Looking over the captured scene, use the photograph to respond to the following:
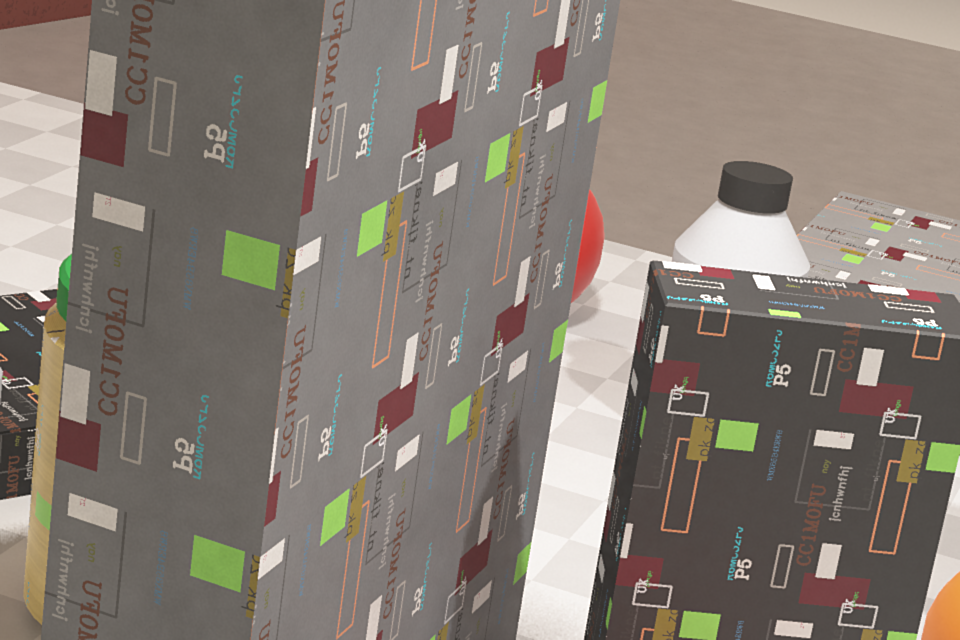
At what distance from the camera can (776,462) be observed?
26.79 inches

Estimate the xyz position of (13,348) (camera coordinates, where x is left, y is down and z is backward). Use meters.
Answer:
(0.188, 0.011, -0.939)

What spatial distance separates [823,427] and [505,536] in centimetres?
13.1

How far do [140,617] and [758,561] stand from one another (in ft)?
0.636

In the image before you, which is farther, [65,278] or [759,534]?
[65,278]

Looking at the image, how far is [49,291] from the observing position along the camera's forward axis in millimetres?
1002

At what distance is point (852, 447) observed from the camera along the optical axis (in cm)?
68.0

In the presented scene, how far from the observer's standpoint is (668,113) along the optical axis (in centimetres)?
449.7

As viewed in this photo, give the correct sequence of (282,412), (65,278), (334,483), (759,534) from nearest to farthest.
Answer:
1. (282,412)
2. (334,483)
3. (759,534)
4. (65,278)

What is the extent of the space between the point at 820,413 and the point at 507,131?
122mm

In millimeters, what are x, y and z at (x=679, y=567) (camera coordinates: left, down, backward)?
(-59, 73, -691)

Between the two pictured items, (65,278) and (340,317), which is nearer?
(340,317)

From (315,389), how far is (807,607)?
0.194 metres

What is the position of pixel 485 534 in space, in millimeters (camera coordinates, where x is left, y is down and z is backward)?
(-2, 68, -742)

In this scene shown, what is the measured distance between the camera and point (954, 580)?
79.8 centimetres

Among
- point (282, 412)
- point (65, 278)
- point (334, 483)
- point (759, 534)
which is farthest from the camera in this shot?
point (65, 278)

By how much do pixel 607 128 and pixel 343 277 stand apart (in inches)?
149.07

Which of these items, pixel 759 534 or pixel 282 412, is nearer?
pixel 282 412

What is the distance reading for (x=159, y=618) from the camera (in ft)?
1.956

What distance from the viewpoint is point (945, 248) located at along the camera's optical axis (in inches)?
44.50

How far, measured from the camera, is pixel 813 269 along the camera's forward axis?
3.521 feet

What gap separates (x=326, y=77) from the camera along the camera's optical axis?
0.539m

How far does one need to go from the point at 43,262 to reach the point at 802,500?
0.528 metres
